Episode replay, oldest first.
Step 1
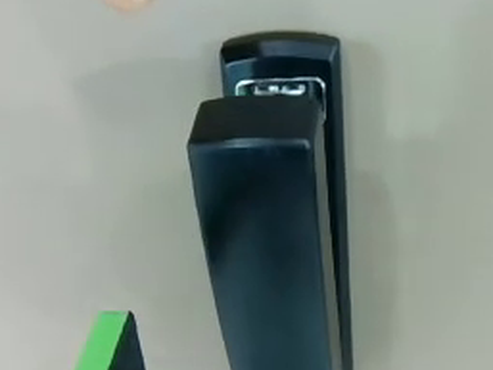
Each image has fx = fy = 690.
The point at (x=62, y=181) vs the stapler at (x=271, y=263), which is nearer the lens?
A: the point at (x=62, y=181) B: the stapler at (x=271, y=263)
B
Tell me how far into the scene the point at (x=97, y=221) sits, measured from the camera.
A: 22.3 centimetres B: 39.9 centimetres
A
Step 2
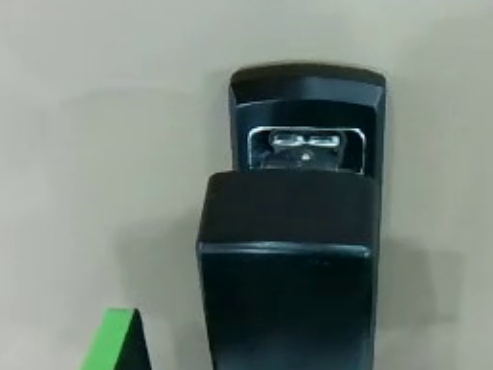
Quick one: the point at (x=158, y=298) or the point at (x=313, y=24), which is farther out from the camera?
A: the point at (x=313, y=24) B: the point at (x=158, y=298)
B
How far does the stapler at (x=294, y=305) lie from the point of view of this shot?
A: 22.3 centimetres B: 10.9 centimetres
B
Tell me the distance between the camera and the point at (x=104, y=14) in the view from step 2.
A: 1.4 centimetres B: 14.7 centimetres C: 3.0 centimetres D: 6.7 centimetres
B
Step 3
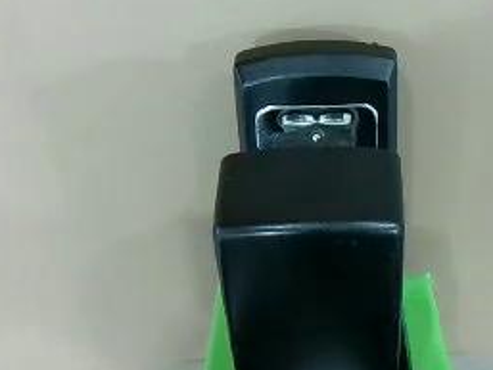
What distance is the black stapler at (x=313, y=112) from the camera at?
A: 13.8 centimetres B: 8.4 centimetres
A
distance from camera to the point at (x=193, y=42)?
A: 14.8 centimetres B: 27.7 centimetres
A
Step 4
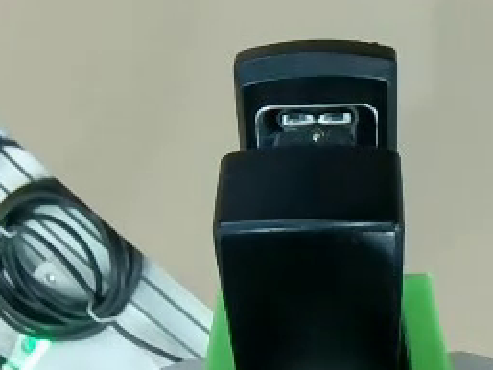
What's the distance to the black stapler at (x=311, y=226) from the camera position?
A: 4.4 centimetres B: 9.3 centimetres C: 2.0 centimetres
B
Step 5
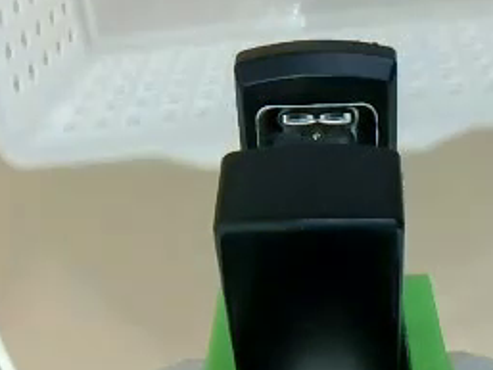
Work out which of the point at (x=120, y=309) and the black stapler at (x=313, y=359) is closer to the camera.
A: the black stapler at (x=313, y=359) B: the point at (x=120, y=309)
A
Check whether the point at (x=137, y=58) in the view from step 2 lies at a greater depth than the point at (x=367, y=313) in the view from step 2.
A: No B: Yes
B
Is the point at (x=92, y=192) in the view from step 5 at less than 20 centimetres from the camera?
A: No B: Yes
A
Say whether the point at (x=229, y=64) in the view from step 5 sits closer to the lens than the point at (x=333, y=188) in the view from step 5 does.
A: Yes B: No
B
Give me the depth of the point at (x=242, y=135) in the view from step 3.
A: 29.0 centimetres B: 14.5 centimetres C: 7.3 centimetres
B
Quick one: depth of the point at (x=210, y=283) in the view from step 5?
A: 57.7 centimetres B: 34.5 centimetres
B
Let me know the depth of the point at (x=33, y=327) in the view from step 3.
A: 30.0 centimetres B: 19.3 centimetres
B
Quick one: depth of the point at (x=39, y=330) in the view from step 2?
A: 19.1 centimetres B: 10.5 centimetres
A
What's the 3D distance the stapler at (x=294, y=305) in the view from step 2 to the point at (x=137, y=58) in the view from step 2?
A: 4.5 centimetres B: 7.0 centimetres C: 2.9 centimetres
B
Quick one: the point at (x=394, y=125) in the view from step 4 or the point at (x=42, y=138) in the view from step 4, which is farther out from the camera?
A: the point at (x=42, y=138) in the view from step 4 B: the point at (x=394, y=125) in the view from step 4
A
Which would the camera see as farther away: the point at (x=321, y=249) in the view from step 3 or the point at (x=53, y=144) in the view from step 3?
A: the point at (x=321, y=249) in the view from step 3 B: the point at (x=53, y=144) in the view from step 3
B
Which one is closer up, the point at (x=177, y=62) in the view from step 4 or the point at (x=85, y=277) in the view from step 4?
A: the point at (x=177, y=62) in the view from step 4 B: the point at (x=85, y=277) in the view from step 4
A
